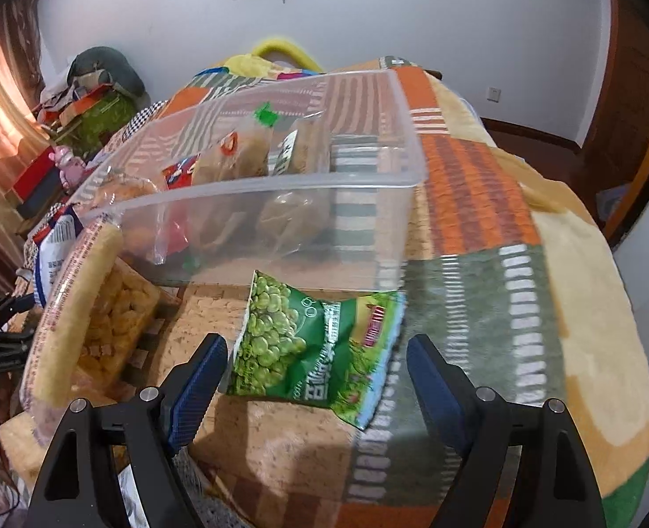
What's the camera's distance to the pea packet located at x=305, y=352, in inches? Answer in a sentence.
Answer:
In camera coordinates, the pea packet located at x=305, y=352 has a depth of 4 in.
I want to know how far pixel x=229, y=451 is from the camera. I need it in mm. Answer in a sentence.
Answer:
Looking through the camera, pixel x=229, y=451 is about 94 mm away.
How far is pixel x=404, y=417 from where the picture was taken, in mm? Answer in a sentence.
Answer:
Pixel x=404, y=417 has a depth from the camera of 96 mm.
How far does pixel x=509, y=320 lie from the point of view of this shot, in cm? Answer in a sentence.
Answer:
Pixel x=509, y=320 appears at a camera distance of 10 cm.
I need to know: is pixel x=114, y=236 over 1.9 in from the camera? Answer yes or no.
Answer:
yes
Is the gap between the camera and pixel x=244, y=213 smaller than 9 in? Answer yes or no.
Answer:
yes
